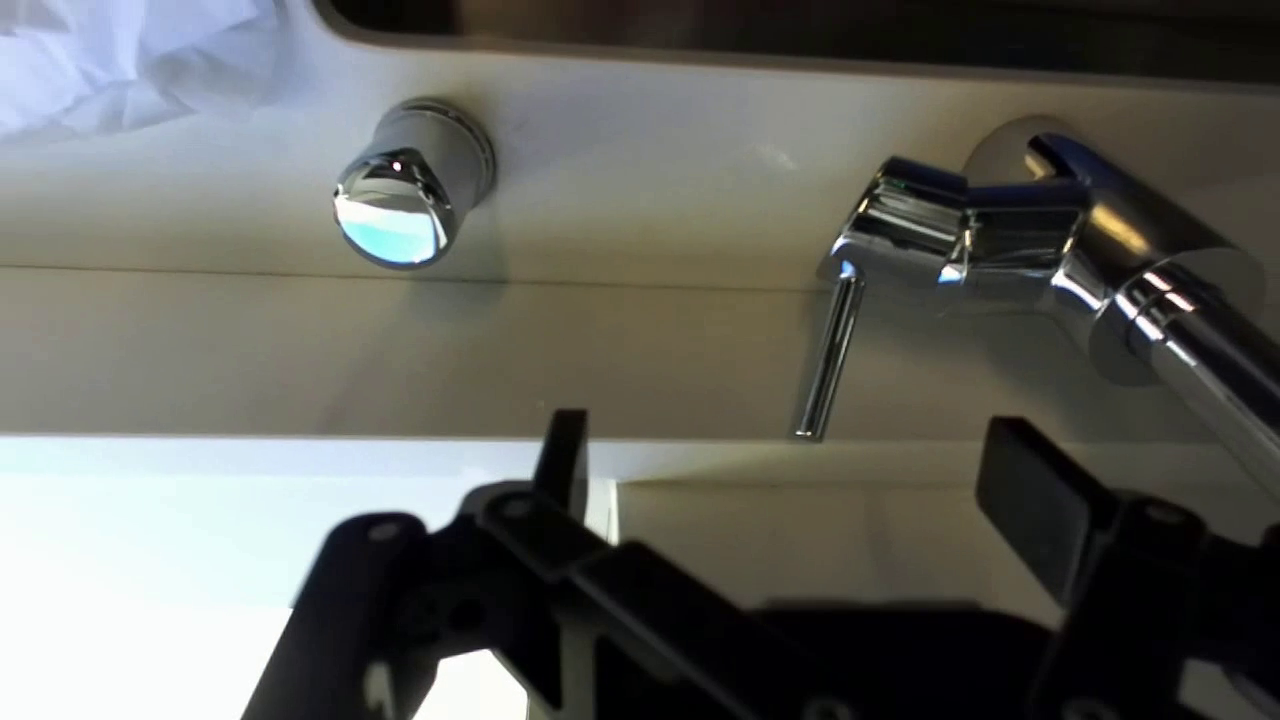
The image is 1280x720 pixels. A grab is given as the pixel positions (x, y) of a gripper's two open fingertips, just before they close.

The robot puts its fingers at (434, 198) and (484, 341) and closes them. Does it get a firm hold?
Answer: No

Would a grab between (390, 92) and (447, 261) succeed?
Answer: Yes

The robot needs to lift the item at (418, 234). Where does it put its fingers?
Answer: [[331, 129], [493, 222]]

